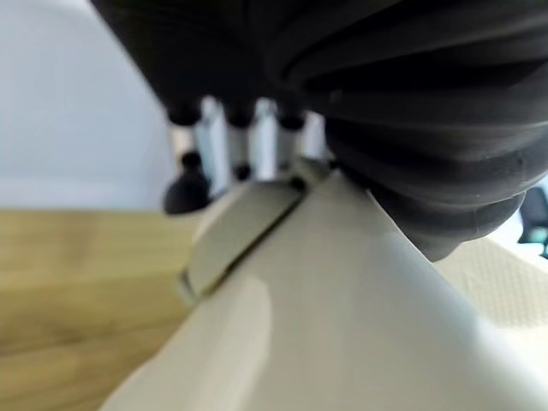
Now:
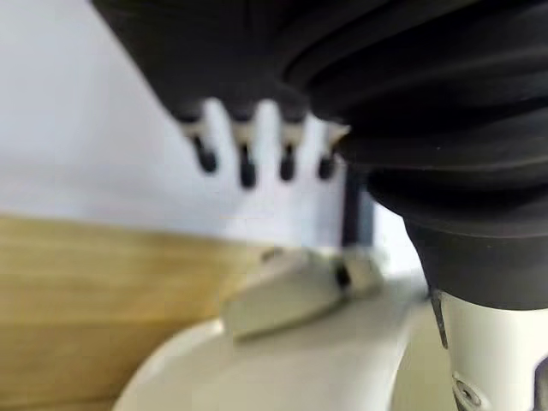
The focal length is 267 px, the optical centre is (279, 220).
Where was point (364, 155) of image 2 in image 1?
on the gripper
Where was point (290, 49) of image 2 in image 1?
on the gripper
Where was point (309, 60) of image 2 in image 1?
on the gripper
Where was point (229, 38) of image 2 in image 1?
on the gripper
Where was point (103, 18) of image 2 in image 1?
on the gripper
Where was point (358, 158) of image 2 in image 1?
on the gripper
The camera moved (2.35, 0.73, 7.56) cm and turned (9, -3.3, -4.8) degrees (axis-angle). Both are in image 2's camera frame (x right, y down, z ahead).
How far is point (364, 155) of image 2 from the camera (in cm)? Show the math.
Same point in image 1: it moves with the camera, so can't triangulate
Estimated depth ≈ 6.9 cm
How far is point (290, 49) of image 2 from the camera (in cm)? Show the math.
Same point in image 1: it moves with the camera, so can't triangulate
Estimated depth ≈ 6.3 cm
